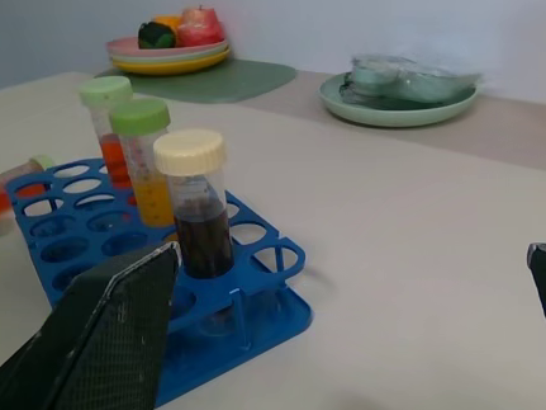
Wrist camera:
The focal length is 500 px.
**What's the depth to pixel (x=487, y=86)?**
Depth: 630 mm.

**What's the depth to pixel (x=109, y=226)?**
Depth: 328 mm.

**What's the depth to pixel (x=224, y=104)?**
Depth: 720 mm.

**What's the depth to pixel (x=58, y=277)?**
Depth: 278 mm.

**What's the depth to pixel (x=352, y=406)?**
Depth: 236 mm.

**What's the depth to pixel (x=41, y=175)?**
Depth: 393 mm.

